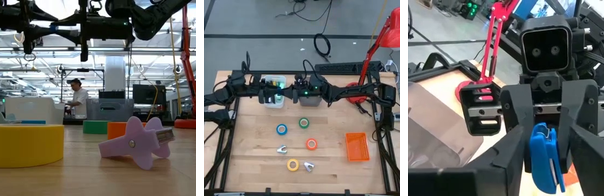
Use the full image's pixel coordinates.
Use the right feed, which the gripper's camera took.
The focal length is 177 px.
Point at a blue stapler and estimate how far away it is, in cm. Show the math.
Location: (539, 174)
Edges: (531, 160), (557, 156)
Size in the image = sqrt((557 - 531)^2 + (160 - 156)^2) = 26 px
True size ≈ 1.5 cm
Depth = focal length * true size / size in the image = 177 * 1.5 / 26 = 10.2 cm
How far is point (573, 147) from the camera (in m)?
0.097
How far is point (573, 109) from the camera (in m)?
0.135
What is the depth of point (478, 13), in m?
4.651
